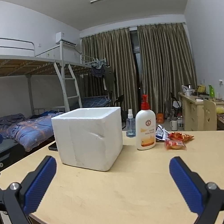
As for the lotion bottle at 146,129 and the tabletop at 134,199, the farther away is the lotion bottle.
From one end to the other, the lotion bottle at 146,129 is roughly 19.3 cm.
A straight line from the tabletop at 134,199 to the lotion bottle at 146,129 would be 25.2 cm long.
